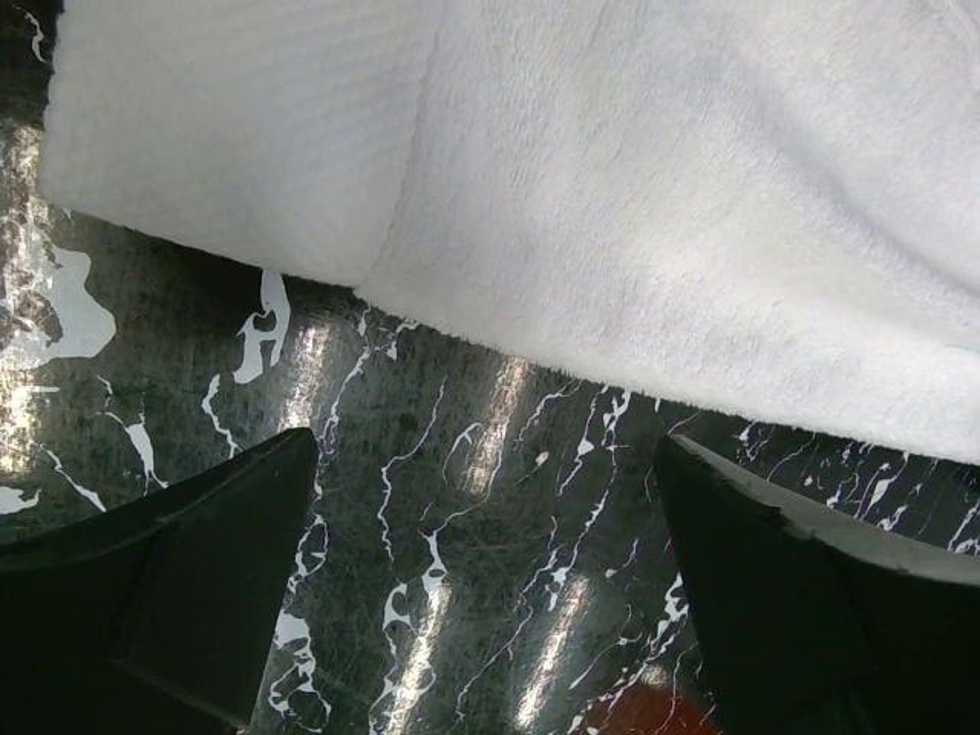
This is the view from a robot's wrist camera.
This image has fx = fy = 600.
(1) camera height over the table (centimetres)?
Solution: 18.4 cm
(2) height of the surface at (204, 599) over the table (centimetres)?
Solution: 10.1 cm
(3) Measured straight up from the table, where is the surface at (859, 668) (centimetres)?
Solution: 15.7 cm
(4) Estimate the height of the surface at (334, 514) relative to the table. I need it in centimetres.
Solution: 0.0 cm
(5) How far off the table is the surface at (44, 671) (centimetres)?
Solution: 12.5 cm
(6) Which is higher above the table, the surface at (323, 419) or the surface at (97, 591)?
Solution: The surface at (97, 591)
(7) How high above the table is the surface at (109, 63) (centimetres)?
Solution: 1.7 cm
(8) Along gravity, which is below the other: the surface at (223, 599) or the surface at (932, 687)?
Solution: The surface at (223, 599)
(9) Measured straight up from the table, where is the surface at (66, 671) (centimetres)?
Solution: 12.3 cm
